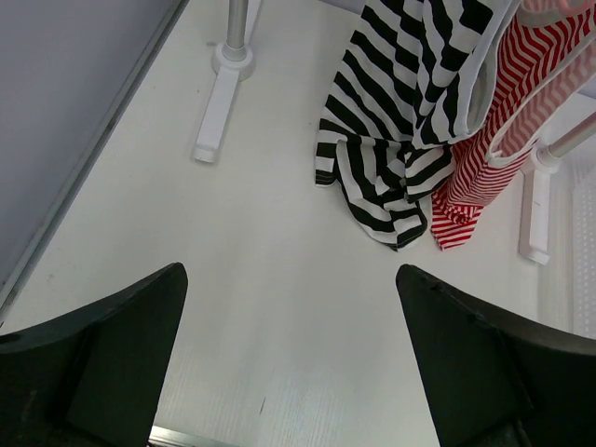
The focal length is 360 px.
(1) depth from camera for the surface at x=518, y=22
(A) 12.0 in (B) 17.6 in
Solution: (A)
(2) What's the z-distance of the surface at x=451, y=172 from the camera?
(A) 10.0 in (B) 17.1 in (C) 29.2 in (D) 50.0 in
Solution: (B)
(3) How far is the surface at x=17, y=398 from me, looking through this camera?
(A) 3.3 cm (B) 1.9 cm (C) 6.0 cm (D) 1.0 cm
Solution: (C)
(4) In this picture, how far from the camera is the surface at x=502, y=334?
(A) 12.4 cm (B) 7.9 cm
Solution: (B)
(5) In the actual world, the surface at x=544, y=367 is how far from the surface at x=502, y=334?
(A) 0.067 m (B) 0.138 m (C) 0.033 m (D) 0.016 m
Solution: (D)
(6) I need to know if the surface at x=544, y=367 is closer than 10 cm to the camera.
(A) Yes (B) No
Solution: (A)
